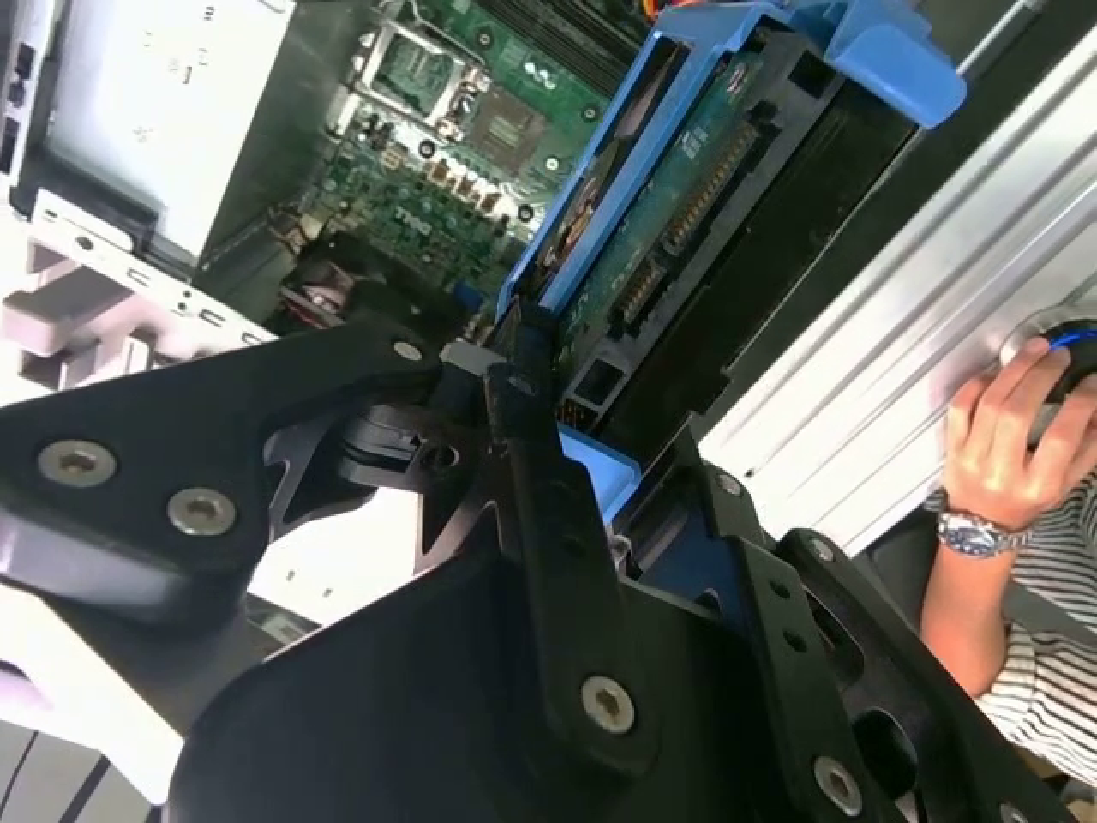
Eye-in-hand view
<question>Which one is more in the foreground, the blue bracket near [875, 42] or the processor chip near [508, 129]?</question>
<answer>blue bracket</answer>
<question>Do you know how wide the processor chip near [508, 129] is, in mm? Digits only.</question>
<answer>43</answer>
<question>How much is the distance from the processor chip near [508, 129] to the blue bracket near [875, 42], in mm? Digits only.</question>
<answer>352</answer>
